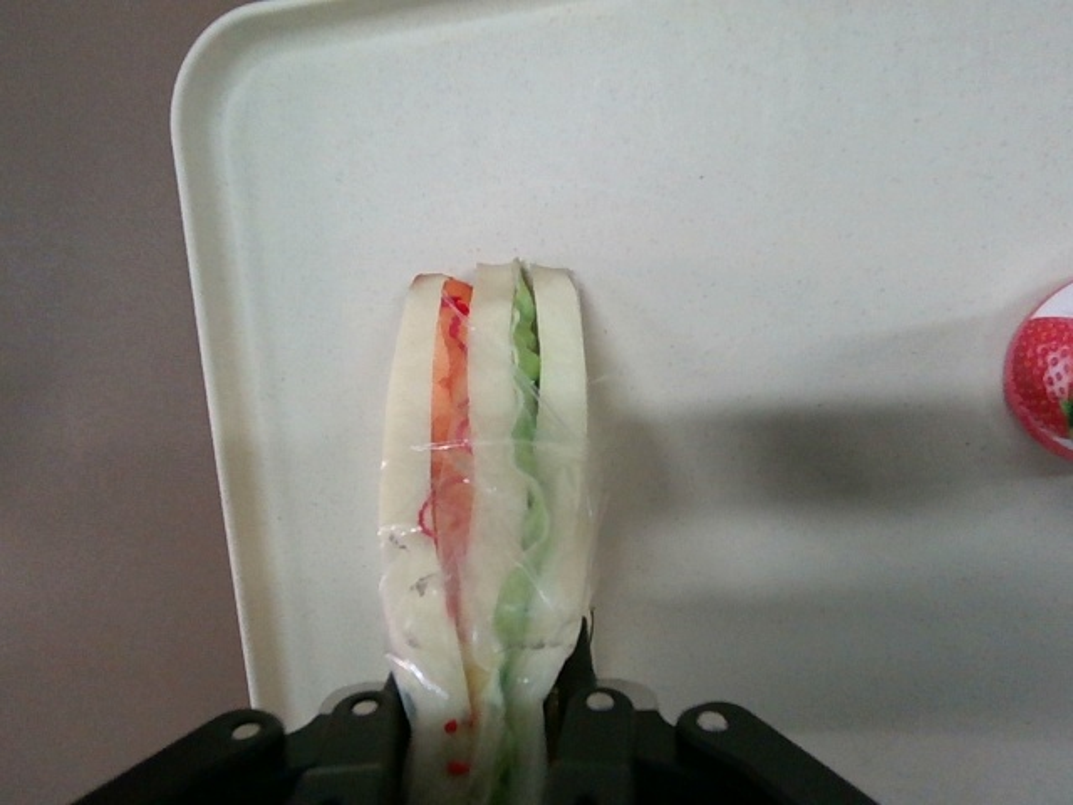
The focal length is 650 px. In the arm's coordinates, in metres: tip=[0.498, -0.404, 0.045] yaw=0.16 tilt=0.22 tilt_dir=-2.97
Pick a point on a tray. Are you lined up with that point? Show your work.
Tray: at (807, 202)
Where the gripper would land: (530, 558)
Error right in the image ~ 0.076 m
Error up in the image ~ 0.104 m
Image right, in the arm's axes = (cos(yaw), sin(yaw)) = (cos(0.16), sin(0.16)) = (0.987, 0.159)
Image up, in the arm's axes = (-sin(yaw), cos(yaw)) = (-0.159, 0.987)
Move = error right * image right + error up * image up = 0.076 * (0.987, 0.159) + 0.104 * (-0.159, 0.987) = (0.058, 0.115) m
Goal = tip + move = (0.498, -0.404) + (0.058, 0.115) = (0.556, -0.289) m
Distance to move = sqrt(0.058**2 + 0.115**2) = 0.129 m
Lined up (within 0.02 m)? 0.129 >= 0.02, so no
